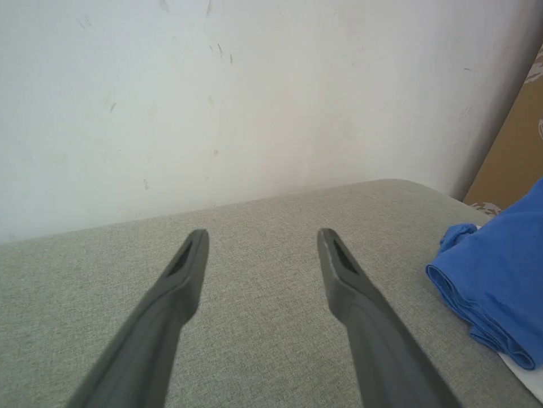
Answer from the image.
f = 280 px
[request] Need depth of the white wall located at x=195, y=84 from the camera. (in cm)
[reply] roughly 43.2 cm
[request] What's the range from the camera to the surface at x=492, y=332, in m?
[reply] roughly 0.231 m
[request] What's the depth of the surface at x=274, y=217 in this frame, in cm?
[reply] roughly 39.9 cm
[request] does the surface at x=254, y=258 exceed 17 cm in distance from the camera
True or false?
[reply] true
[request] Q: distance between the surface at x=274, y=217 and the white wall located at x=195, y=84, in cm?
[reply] roughly 24.2 cm
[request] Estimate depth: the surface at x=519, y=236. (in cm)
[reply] roughly 25.6 cm
